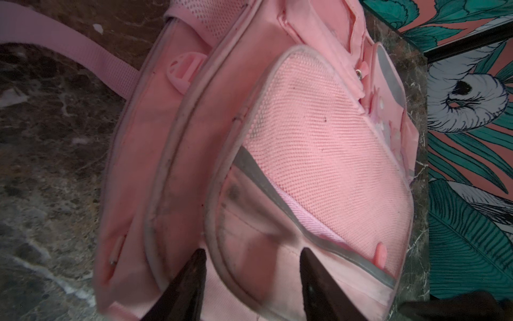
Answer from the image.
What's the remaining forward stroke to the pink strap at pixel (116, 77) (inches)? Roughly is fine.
Approximately 4 inches.
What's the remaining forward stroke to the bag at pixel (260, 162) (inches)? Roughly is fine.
Approximately 1 inch.
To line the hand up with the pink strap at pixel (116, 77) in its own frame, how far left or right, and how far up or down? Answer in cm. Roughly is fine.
Go 11 centimetres left and 7 centimetres up.
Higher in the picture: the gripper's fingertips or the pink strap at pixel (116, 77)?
In the picture, the pink strap at pixel (116, 77) appears higher than the gripper's fingertips.
